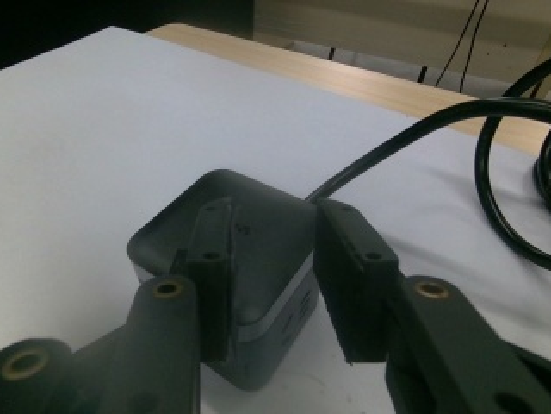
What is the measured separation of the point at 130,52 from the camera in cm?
40.2

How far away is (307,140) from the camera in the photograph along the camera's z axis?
277 mm

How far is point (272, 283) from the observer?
12.2cm

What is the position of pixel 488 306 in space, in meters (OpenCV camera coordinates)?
(0.098, 0.046, 0.182)

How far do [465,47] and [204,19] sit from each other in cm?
81.1

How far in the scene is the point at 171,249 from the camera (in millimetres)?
131

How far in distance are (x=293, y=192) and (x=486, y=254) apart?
0.357 ft

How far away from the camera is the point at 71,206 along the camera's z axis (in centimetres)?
22.9

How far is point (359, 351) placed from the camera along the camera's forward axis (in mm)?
81

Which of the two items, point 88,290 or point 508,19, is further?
point 508,19

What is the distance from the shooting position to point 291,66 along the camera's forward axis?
411 mm

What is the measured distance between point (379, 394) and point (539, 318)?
84 mm

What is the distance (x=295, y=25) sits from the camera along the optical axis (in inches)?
57.84

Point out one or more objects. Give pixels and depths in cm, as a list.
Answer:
- cube (266, 259): 12.8 cm

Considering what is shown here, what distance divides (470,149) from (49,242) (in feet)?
0.919

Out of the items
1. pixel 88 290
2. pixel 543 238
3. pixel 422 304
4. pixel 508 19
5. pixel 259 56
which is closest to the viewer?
pixel 422 304

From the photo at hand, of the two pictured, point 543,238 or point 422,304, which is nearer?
point 422,304

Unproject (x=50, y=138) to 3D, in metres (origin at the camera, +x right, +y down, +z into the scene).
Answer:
(-0.180, -0.055, 0.284)
